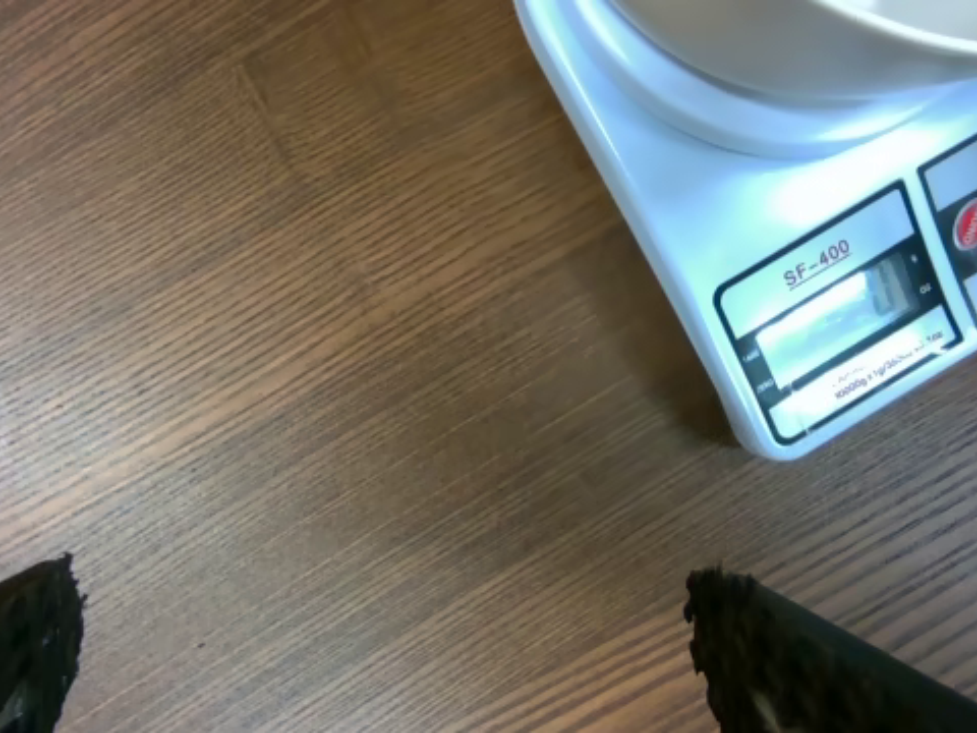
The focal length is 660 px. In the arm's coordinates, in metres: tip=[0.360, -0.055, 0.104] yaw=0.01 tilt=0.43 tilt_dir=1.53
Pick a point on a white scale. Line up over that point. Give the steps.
White scale: pixel (851, 263)
Spot straight below the gripper: (391, 466)
Error right in the image ≈ 0.137 m
Error up in the image ≈ 0.064 m
Image right, in the arm's axes = (cos(yaw), sin(yaw)) = (cos(0.01), sin(0.01)) = (1.000, 0.010)
Image up, in the arm's axes = (-sin(yaw), cos(yaw)) = (-0.010, 1.000)
Move = error right × image right + error up × image up = 0.137 × (1.000, 0.010) + 0.064 × (-0.010, 1.000) = (0.136, 0.065) m
Target = tip + move = (0.360, -0.055) + (0.136, 0.065) = (0.496, 0.010) m
Distance to move = √(0.136² + 0.065²) = 0.151 m
Lined up already (within 0.02 m)? 0.151 ≥ 0.02, so no
